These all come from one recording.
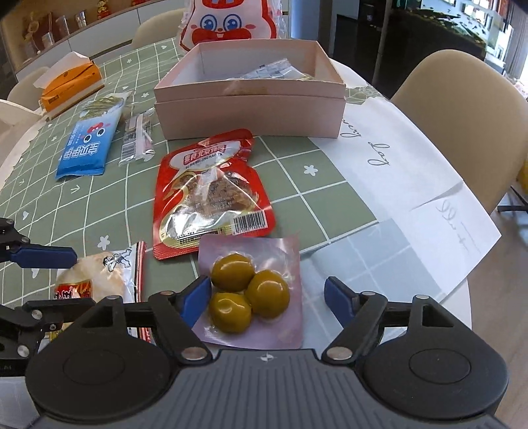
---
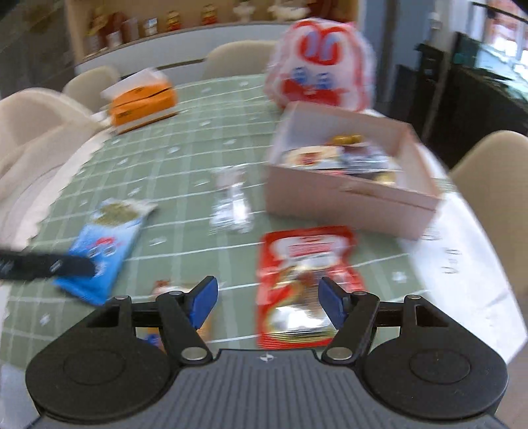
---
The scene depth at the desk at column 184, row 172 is 35 centimeters.
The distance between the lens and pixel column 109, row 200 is 29 centimeters.
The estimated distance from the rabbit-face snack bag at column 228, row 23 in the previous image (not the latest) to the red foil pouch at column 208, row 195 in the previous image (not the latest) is 38 centimeters.
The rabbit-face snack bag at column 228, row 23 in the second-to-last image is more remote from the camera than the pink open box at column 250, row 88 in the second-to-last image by 13 centimeters.
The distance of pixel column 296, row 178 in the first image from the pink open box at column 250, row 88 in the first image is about 10 centimeters.
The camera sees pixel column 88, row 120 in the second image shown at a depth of 44 centimeters.
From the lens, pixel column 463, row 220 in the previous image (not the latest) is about 19 centimeters away.
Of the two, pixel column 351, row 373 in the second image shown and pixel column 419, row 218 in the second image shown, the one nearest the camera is pixel column 351, row 373 in the second image shown.
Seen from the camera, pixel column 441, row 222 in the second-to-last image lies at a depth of 19 centimeters.
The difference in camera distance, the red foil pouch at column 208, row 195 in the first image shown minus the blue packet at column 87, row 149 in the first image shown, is -5 centimeters.
